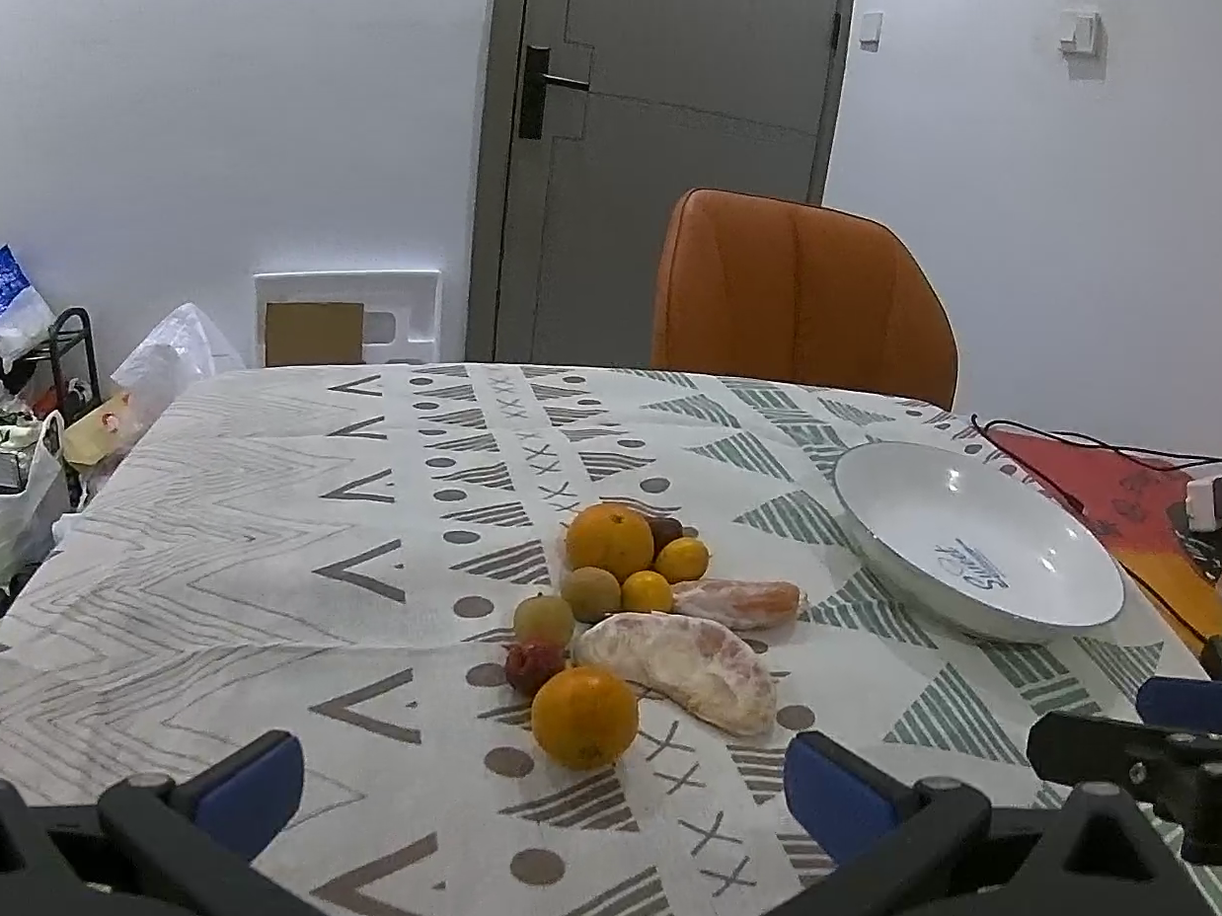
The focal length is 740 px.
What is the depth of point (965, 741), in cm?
29.2
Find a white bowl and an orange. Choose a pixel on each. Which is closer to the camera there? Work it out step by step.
White bowl: pixel (953, 534), depth ≈ 44.7 cm
Orange: pixel (585, 713), depth ≈ 25.7 cm
Comparison: 25.7 < 44.7
Closer: orange
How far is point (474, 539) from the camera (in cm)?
37.7
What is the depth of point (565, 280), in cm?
174.5
